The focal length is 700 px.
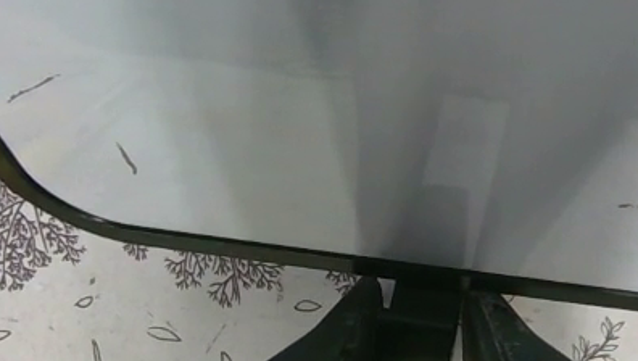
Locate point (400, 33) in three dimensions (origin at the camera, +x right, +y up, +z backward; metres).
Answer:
(0.010, 0.017, -0.082)

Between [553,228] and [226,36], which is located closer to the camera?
[226,36]

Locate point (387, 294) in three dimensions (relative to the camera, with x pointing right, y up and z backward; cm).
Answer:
(1.4, -2.2, -13.6)

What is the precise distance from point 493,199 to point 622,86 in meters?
0.03

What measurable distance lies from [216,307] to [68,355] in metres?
0.04

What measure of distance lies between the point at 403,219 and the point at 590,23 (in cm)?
5.0

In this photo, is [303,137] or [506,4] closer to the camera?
[506,4]

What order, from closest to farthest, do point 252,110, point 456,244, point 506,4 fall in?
point 506,4 < point 252,110 < point 456,244

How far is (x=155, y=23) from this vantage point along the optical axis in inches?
3.50

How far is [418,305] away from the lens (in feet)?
0.43

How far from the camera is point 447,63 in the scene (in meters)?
0.09

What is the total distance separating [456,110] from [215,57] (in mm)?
32

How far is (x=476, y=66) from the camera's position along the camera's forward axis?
8.4 cm

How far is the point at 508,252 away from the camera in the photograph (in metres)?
0.12

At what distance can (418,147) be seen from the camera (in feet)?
0.33

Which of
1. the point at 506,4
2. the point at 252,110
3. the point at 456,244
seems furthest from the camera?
the point at 456,244

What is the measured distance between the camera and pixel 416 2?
7.8 cm

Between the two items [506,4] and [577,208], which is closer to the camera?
[506,4]

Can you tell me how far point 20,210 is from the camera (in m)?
0.17

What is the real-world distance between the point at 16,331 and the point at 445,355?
0.10 meters

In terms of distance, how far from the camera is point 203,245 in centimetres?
13.5

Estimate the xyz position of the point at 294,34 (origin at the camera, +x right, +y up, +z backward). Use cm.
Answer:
(-0.3, 1.7, -8.6)

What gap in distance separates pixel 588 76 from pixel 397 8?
0.082ft
